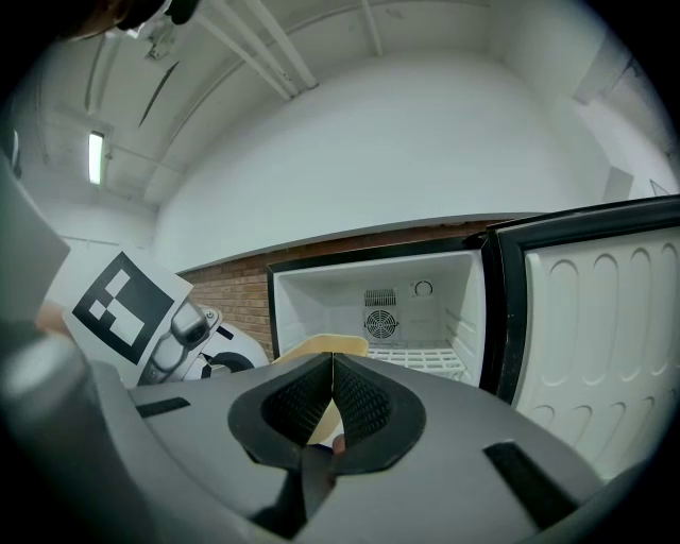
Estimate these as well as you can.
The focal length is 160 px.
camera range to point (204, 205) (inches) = 50.2
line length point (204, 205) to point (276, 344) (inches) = 69.2
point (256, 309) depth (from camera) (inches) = 42.3
